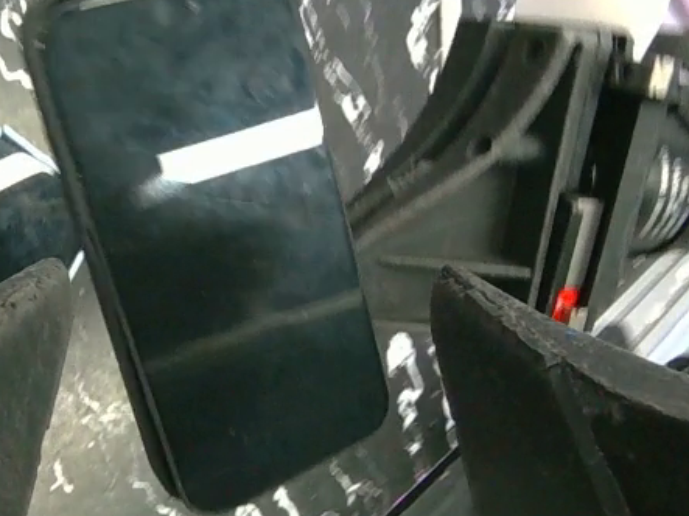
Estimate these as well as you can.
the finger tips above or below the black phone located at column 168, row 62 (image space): Below
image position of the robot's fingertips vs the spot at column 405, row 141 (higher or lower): Lower
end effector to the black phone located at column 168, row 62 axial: 58 mm
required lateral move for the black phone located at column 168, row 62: Left
